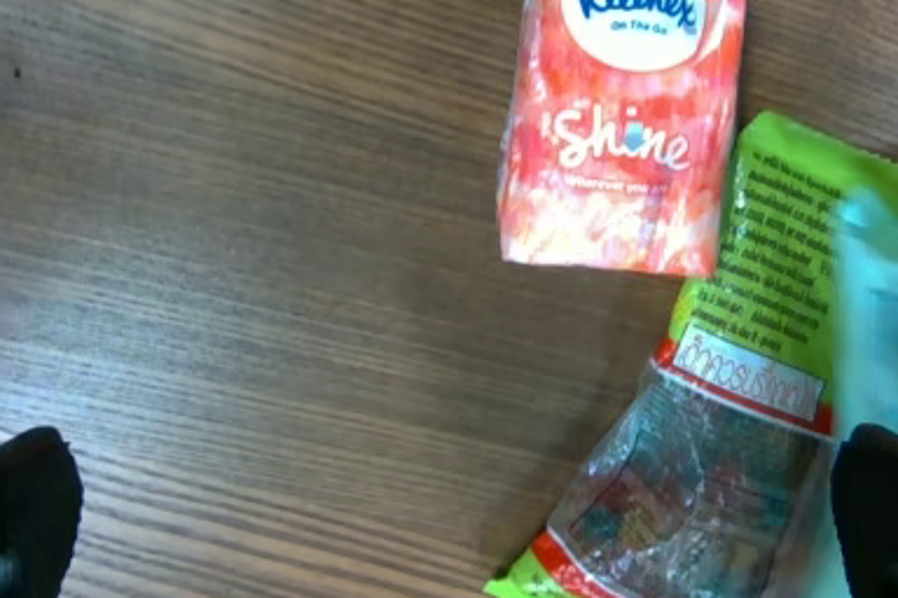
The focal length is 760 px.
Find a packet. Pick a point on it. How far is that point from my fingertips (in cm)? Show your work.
Where the fingertips would meet: pixel (452, 469), depth ≈ 9.5 cm
Packet: pixel (632, 22), depth ≈ 17.0 cm
Forward = object depth − fingertip depth = 17.0 − 9.5 = 7.5 cm
Right of the fingertips ≈ 4.0 cm
Down from the fingertips ≈ -7.4 cm
Straight-line distance = √(forward² + right² + down²) = √(7.5² + 4.0² + (-7.4)²) = 11.3 cm
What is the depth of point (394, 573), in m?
0.240
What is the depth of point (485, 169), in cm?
21.0
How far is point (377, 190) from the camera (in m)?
0.211
